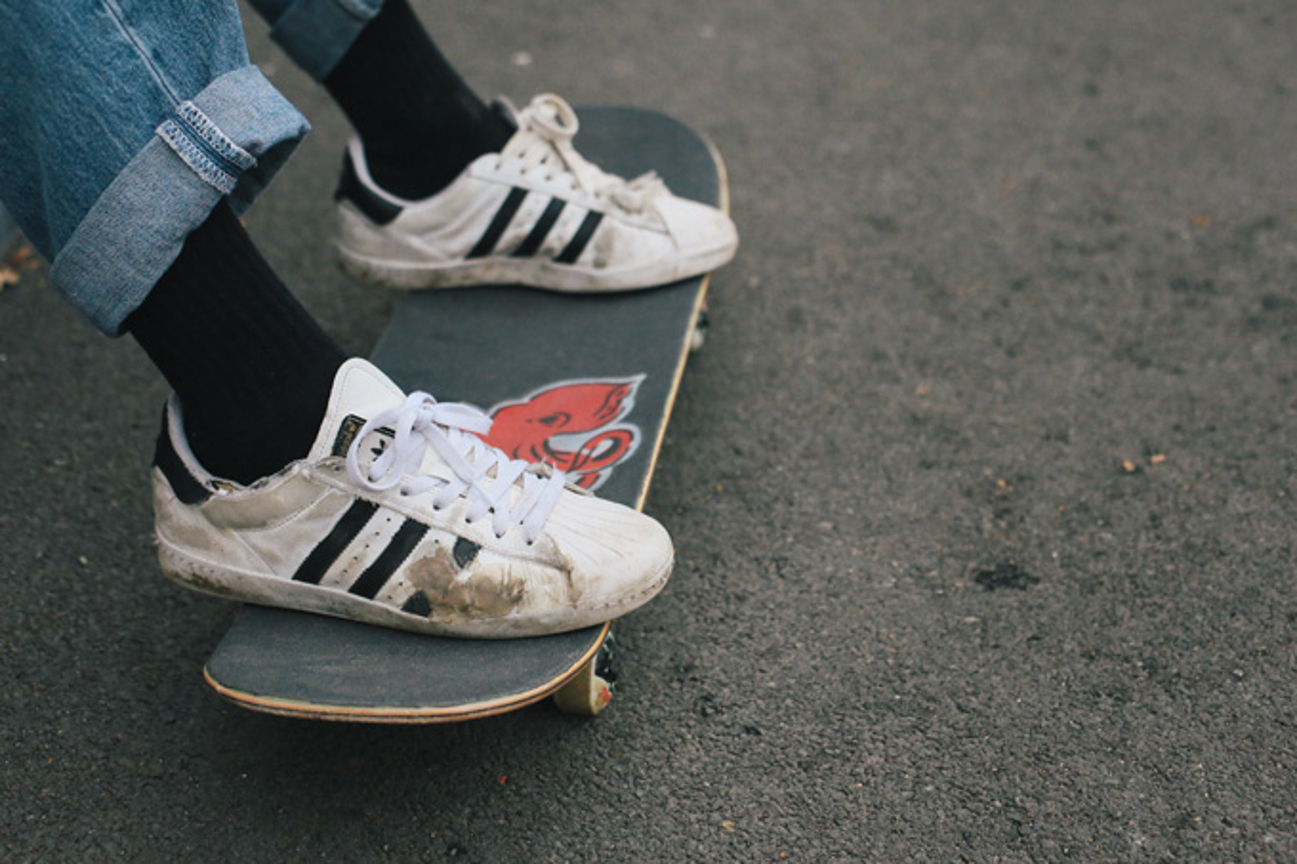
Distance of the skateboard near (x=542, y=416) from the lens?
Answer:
approx. 1083 mm
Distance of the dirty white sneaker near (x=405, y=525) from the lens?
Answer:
approx. 895 mm
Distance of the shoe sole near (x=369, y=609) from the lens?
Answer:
approx. 905 mm
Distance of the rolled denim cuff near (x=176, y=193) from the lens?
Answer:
approx. 818 mm
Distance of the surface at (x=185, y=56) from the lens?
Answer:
approx. 823 mm
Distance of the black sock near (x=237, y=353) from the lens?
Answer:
approx. 884 mm
